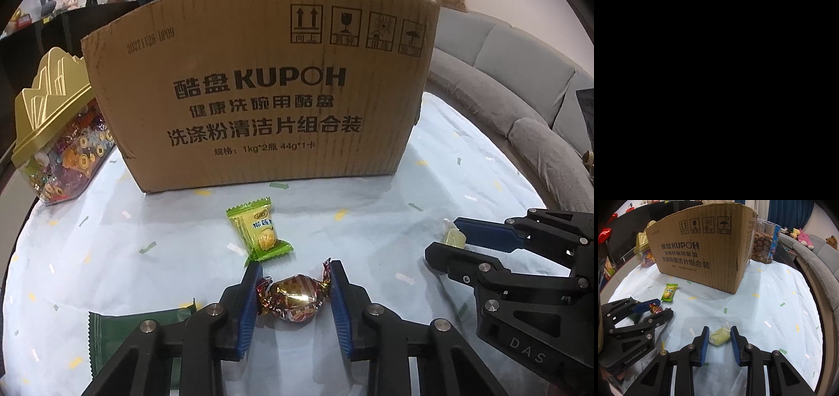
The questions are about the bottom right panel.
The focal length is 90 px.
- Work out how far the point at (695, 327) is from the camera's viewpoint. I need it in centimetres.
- 13.3 centimetres.
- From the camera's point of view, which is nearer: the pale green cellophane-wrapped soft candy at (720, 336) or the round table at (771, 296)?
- The pale green cellophane-wrapped soft candy.
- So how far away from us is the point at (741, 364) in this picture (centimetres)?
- 6.2 centimetres.
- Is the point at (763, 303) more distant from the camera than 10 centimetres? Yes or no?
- Yes.
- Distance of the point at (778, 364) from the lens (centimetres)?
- 4.7 centimetres.
